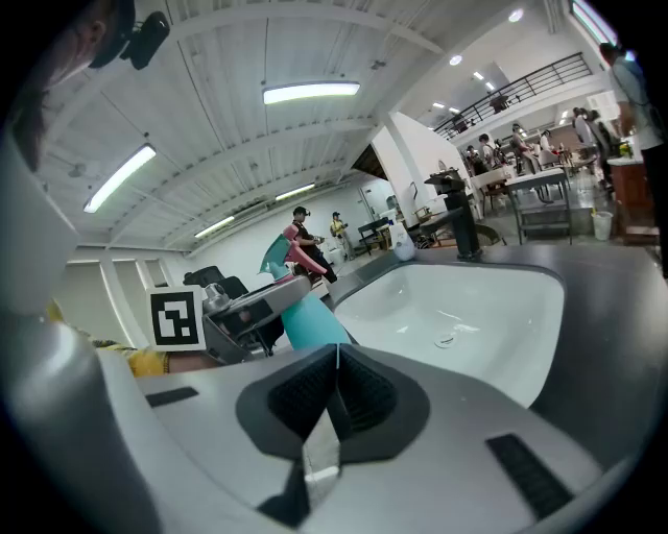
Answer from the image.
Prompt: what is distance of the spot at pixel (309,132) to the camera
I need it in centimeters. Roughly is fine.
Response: The depth is 219 centimeters.

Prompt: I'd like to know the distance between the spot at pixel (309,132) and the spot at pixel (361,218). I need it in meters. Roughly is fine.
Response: Best guess: 2.99 meters.

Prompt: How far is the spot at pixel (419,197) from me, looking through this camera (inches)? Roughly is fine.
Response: Close to 118 inches.

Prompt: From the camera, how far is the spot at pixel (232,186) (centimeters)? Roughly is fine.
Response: It's roughly 284 centimeters from the lens.

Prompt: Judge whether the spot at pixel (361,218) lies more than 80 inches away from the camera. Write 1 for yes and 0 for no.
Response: 1

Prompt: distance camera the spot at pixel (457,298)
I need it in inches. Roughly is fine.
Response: It's roughly 12 inches from the lens.

